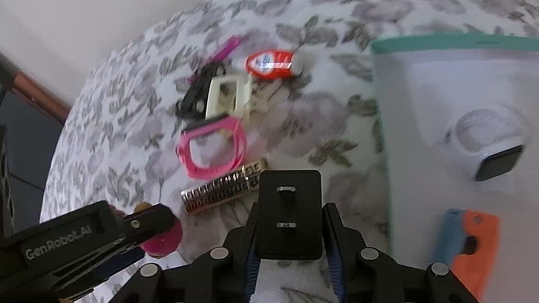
Does the part of the teal-rimmed tray at (x=468, y=43) lie within pixel columns width / 2 to width?

Yes.

Say someone nudges the teal-rimmed tray at (x=468, y=43) straight away from the middle of the picture. Would it slide right or left?

Right.

